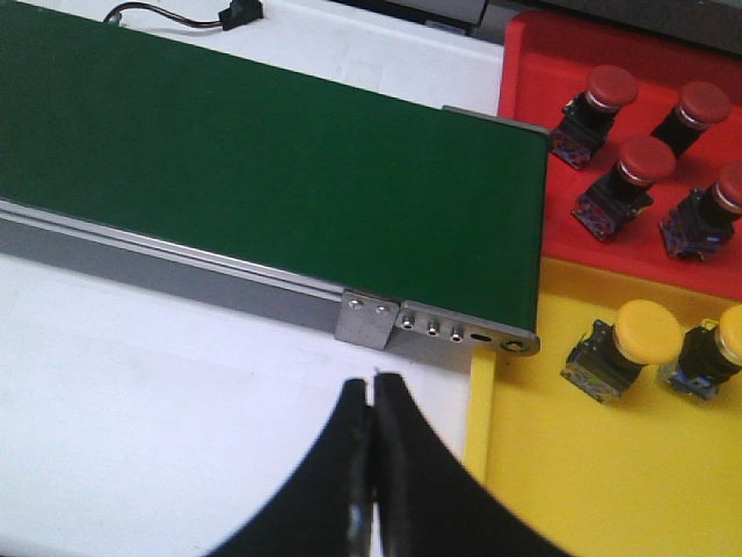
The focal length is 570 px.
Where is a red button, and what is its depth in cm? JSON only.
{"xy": [704, 101], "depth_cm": 41.6}
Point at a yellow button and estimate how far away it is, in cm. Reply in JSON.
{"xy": [647, 331], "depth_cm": 31.7}
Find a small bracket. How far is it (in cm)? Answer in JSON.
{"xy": [366, 318], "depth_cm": 33.9}
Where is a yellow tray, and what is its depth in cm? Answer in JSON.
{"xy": [634, 475], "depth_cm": 35.3}
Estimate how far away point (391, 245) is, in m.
0.34
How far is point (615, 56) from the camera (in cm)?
51.8
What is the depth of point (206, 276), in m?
0.39
